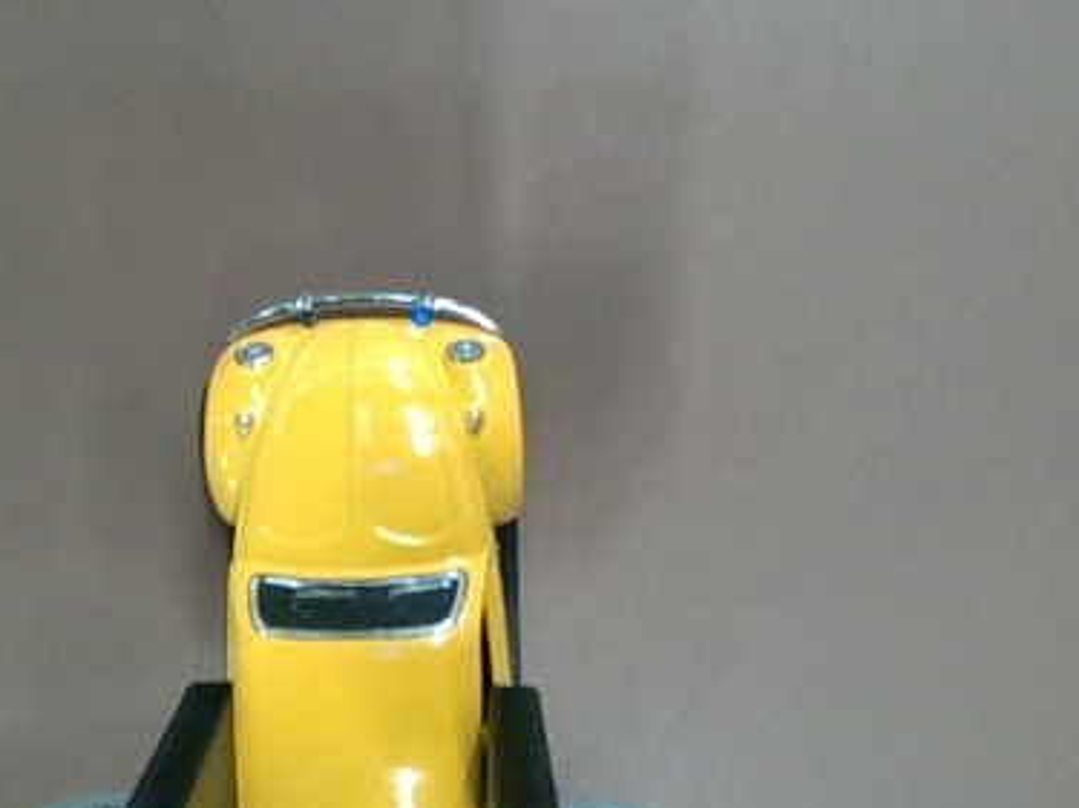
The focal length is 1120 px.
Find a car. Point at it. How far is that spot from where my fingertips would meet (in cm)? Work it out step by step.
Where the fingertips would meet: pixel (368, 751), depth ≈ 16.4 cm
Car: pixel (366, 628), depth ≈ 14.8 cm
Forward = object depth - fingertip depth = 14.8 - 16.4 = -1.6 cm
Right of the fingertips ≈ 0.1 cm
Down from the fingertips ≈ -2.2 cm
Straight-line distance = √(forward² + right² + down²) = √((-1.6)² + 0.1² + (-2.2)²) = 2.7 cm
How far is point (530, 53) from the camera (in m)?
0.17
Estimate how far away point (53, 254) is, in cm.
17.9
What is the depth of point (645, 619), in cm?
18.3
